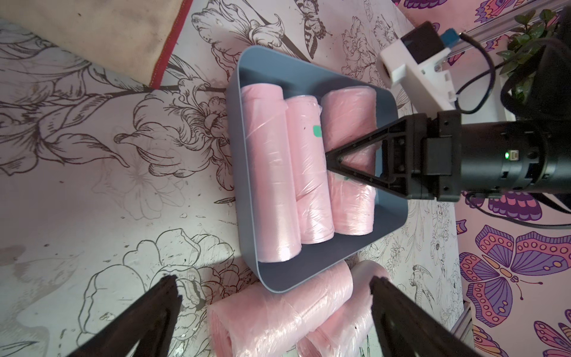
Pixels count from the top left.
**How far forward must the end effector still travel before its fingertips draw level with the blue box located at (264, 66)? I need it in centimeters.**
That'd be 14.0cm.

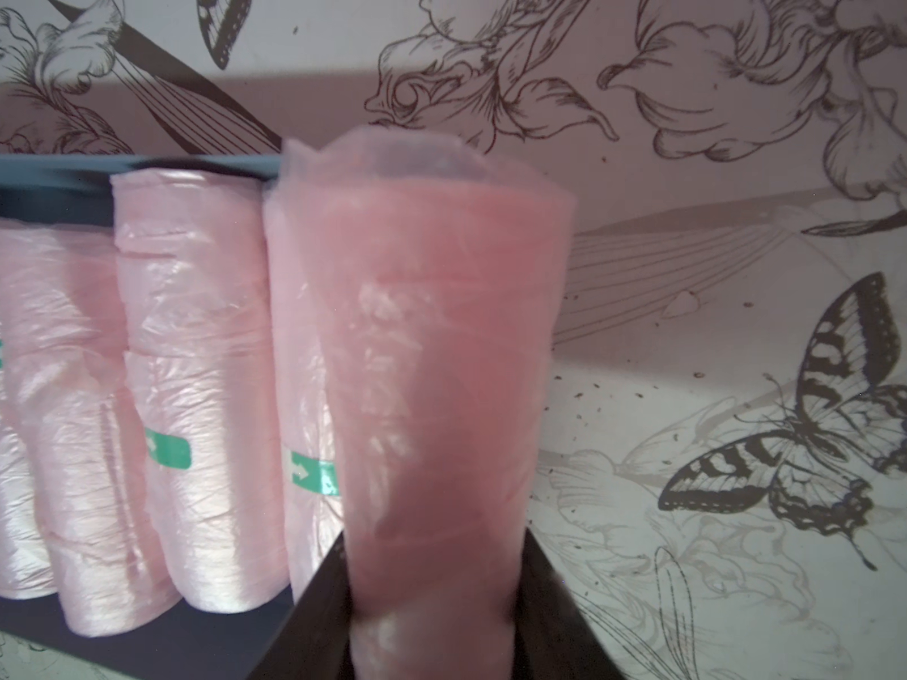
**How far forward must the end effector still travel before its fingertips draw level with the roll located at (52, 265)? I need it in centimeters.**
That'd be 4.7cm.

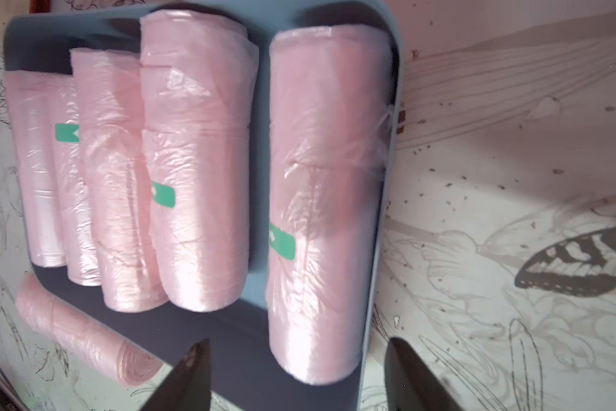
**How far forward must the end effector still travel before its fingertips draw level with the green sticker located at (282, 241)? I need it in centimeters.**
That'd be 4.3cm.

